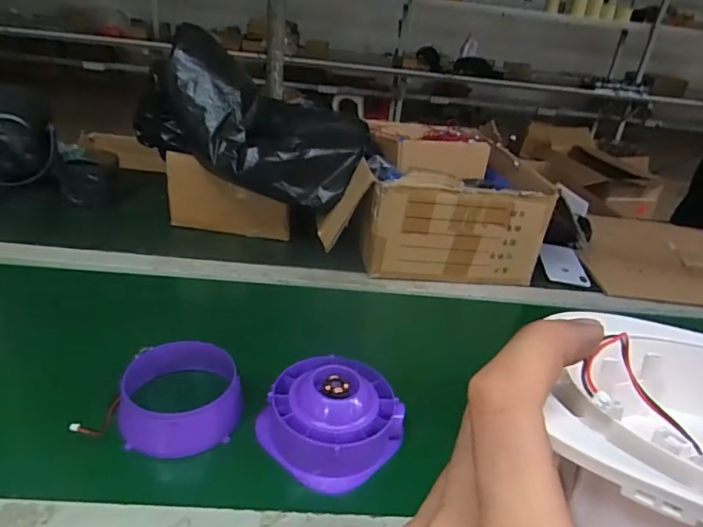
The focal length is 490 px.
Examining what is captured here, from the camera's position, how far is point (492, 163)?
0.940 metres

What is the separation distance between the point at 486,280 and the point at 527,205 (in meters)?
0.143

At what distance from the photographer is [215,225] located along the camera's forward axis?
883 millimetres

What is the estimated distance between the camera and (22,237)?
3.578ft

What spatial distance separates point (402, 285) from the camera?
2.663 ft

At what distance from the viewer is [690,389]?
200mm

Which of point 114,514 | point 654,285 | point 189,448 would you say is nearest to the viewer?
point 114,514

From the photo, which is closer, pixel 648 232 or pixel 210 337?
pixel 210 337

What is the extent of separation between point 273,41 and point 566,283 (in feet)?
6.077

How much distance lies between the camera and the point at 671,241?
1.047 metres

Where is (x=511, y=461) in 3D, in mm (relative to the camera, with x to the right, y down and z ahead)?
(37, 46, 113)

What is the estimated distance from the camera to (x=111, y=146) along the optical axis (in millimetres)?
1906

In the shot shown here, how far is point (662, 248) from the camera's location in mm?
1012

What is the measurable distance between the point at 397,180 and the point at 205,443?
1.450 ft

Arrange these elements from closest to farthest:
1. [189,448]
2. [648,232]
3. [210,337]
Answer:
[189,448], [210,337], [648,232]

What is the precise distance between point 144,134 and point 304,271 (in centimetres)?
37.2

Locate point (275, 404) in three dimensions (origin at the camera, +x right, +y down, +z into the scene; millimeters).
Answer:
(-77, 143, 502)

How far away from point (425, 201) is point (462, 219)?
0.072 meters

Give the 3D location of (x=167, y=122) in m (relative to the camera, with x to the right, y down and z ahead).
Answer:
(-0.308, -0.236, 0.825)

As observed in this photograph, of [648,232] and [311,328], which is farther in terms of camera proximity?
[648,232]

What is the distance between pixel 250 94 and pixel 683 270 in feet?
2.889

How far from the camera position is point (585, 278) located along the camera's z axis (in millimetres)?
881

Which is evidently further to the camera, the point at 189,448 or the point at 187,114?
the point at 187,114
